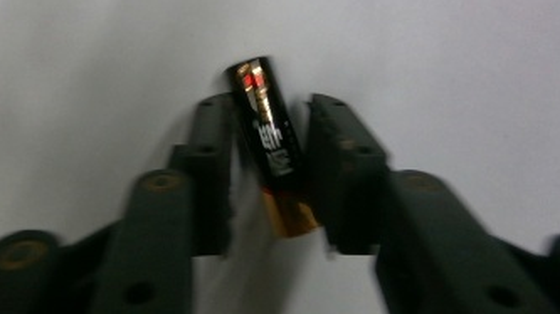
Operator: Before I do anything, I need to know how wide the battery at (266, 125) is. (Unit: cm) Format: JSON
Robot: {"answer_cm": 1.2}
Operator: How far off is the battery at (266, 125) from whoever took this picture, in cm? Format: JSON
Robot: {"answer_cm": 9.2}
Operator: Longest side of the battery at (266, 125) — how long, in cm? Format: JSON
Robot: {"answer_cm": 4.7}
